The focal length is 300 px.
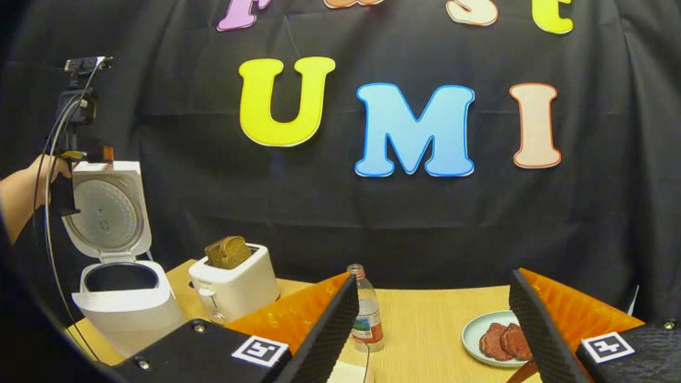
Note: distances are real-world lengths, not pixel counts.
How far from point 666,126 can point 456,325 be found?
886 millimetres

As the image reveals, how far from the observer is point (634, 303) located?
0.515m

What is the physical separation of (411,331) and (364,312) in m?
0.166

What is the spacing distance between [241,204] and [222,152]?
0.202m

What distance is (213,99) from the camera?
3.061ft

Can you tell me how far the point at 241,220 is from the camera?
3.165 feet

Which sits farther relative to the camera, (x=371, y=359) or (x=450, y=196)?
(x=450, y=196)

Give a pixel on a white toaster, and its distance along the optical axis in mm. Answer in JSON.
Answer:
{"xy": [238, 283], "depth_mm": 574}

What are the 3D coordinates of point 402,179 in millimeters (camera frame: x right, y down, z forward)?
(176, -37, 839)

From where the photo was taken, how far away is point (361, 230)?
0.883 meters

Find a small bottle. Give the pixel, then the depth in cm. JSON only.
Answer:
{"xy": [366, 313], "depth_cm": 49.2}

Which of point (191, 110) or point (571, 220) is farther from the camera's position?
point (191, 110)

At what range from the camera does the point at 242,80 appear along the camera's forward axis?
90.3 cm

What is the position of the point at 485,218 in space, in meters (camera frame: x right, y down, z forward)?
(0.418, 0.101, 0.798)

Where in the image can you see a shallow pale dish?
(349, 382)

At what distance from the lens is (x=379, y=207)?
0.863 metres

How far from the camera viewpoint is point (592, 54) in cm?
62.7

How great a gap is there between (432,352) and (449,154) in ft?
1.965

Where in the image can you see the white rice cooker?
(120, 303)

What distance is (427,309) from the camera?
650 millimetres

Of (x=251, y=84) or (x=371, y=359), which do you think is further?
(x=251, y=84)

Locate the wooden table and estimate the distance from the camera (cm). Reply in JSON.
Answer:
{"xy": [421, 350], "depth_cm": 49.9}
